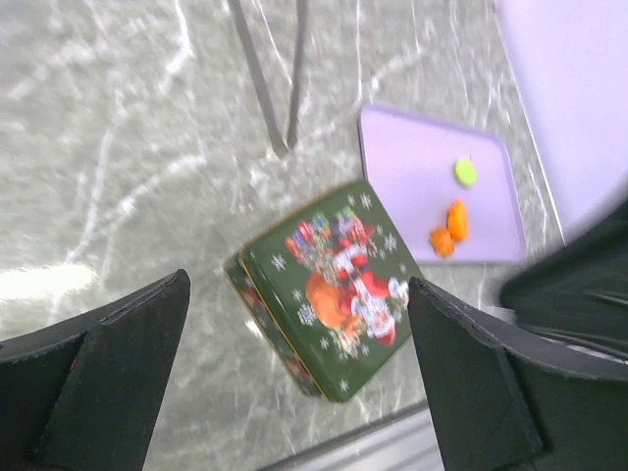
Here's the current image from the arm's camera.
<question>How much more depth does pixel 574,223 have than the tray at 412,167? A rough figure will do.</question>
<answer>0.18 m.</answer>
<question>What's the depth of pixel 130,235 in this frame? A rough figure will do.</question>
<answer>0.35 m.</answer>
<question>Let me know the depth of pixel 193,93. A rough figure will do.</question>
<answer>0.41 m.</answer>
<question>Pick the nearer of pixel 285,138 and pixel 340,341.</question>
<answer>Pixel 340,341.</answer>
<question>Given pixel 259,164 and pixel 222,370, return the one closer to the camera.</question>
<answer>Pixel 222,370.</answer>
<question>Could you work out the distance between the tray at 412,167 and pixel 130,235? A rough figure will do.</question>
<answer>0.38 m.</answer>
